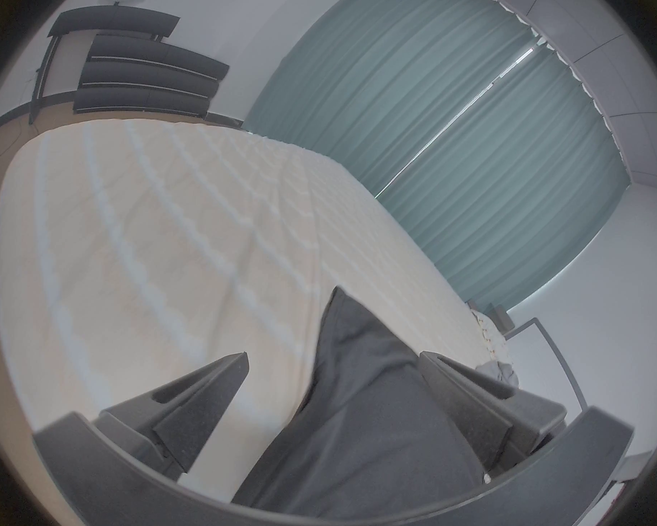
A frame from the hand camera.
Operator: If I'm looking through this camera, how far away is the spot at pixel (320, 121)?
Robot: 1.432 meters.
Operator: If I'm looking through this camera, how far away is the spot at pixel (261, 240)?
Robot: 0.252 meters.
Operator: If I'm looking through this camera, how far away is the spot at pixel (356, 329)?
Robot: 0.255 meters.
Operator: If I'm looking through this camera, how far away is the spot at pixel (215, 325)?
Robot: 0.147 meters.
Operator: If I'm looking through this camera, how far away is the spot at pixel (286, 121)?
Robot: 1.533 meters.
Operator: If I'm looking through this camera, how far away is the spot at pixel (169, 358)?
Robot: 0.105 meters.
